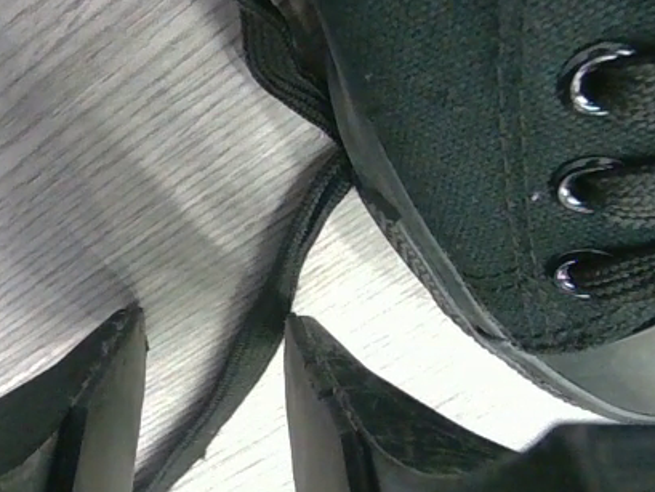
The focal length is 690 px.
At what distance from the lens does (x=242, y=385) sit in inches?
6.58

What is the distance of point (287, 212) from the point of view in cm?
14.1

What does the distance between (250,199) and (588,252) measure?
0.202ft

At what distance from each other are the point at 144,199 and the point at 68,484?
0.222ft

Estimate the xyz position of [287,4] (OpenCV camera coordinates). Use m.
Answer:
(-0.007, -0.040, 0.114)

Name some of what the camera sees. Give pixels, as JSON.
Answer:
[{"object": "loose lace", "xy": [297, 239]}]

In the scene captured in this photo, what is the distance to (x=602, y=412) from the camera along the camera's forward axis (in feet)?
0.487

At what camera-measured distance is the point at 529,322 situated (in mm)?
119

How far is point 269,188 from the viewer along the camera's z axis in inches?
5.36

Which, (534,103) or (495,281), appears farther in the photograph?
(495,281)

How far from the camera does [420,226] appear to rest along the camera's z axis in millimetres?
111

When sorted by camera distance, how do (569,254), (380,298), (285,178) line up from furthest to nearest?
(380,298)
(285,178)
(569,254)

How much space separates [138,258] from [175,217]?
1.2 centimetres

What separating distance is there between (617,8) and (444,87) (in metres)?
0.020

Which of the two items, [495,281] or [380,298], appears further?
[380,298]

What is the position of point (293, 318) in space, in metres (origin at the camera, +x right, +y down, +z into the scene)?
(-0.007, 0.013, 0.129)

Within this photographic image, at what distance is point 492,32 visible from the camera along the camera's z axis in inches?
3.14

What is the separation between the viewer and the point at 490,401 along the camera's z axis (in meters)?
0.202
